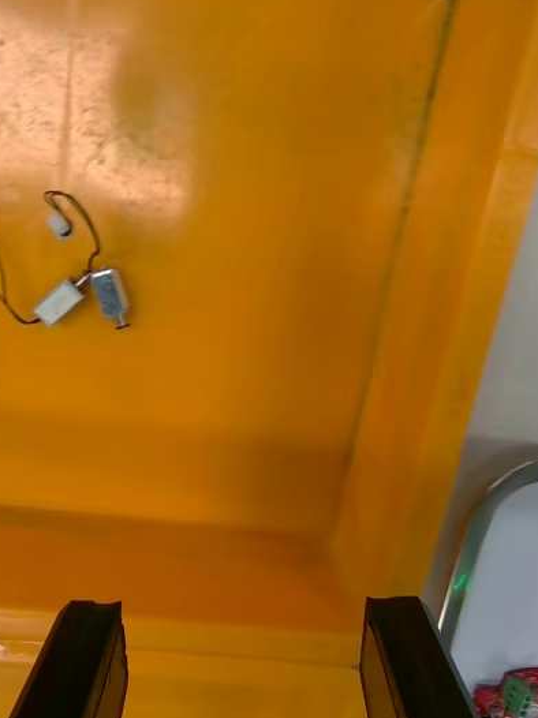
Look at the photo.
What's the distance between the surface at x=253, y=457 and the surface at x=344, y=442, in cm? No need to be exact. Don't use digits.
Answer:
Five centimetres.
Estimate depth: the surface at x=344, y=442. (Unit: cm) No need to be exact. Don't use digits.
Answer:
Twenty-eight centimetres.
depth from camera for the surface at x=88, y=22
(Unit: cm) No need to be exact. Don't use digits.
Answer:
Twenty-one centimetres.
